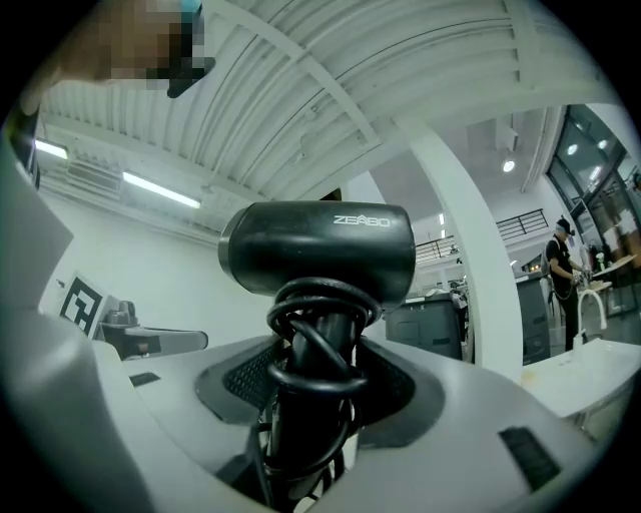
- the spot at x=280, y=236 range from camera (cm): 8.8
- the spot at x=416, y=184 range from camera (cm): 305.4
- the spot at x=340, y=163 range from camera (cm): 143.0
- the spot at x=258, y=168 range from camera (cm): 167.0
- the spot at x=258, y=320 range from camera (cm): 328.9
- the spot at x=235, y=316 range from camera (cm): 290.9
